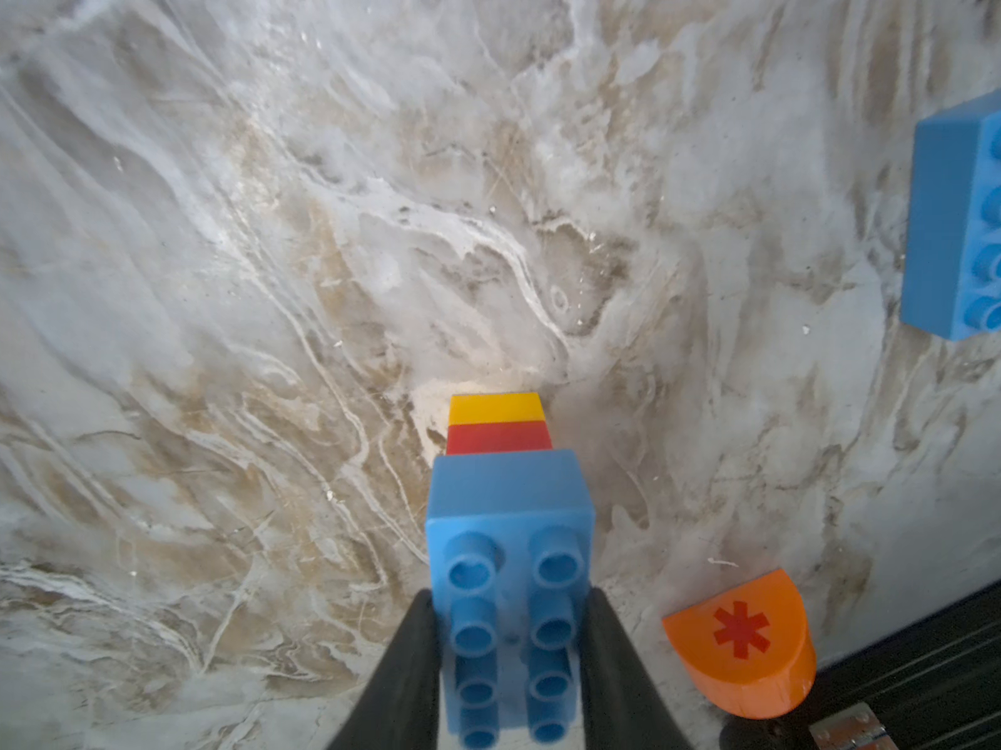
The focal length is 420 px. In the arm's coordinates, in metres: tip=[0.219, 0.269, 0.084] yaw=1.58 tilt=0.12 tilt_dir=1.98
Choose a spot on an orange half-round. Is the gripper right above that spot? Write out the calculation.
Orange half-round: pixel (744, 643)
Spot straight below the gripper: (514, 613)
Offset right in the image ≈ 0.111 m
Offset up in the image ≈ -0.096 m
Image right, in the arm's axes = (cos(yaw), sin(yaw)) = (cos(1.58), sin(1.58)) = (-0.009, 1.000)
Image up, in the arm's axes = (-sin(yaw), cos(yaw)) = (-1.000, -0.009)
Move = offset right · image right + offset up · image up = 0.111 · (-0.009, 1.000) + (-0.096) · (-1.000, -0.009) = (0.095, 0.112) m
New position = tip + move = (0.219, 0.269) + (0.095, 0.112) = (0.314, 0.381) m
Length of the move = √(0.095² + 0.112²) = 0.147 m
Lined up (within 0.02 m)? 0.147 ≥ 0.02, so no
